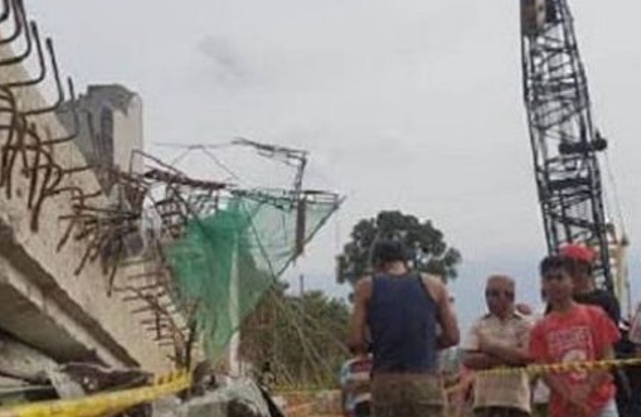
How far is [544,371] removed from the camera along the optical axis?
20.2 ft

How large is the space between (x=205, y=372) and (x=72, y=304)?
3.48ft

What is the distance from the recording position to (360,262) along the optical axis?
2975 cm

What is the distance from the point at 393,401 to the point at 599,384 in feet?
3.30

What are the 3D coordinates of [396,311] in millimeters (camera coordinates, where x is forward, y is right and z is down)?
(6083, 375, 507)

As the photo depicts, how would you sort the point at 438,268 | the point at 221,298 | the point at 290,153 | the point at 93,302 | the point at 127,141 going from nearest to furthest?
the point at 93,302 < the point at 127,141 < the point at 221,298 < the point at 290,153 < the point at 438,268

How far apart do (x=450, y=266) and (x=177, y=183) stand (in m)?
26.2

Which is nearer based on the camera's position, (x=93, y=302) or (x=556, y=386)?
(x=93, y=302)

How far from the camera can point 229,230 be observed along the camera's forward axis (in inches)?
349

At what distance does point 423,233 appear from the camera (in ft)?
106

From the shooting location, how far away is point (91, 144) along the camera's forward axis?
6407 millimetres

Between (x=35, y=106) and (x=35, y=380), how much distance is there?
0.86 m

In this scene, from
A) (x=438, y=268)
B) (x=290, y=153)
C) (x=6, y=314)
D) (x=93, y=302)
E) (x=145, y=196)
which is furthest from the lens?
(x=438, y=268)

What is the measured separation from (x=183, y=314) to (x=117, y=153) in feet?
4.87

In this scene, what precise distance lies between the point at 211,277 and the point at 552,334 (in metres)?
3.15

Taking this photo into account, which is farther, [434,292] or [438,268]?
[438,268]

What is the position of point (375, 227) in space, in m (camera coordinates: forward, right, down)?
(29.91, 1.34, 0.47)

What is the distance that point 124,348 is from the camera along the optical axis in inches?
224

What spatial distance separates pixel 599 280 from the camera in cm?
2475

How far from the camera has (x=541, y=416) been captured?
6975 millimetres

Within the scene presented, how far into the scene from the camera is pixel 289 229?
34.6 feet

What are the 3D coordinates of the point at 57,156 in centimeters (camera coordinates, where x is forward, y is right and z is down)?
(419, -88, -18)
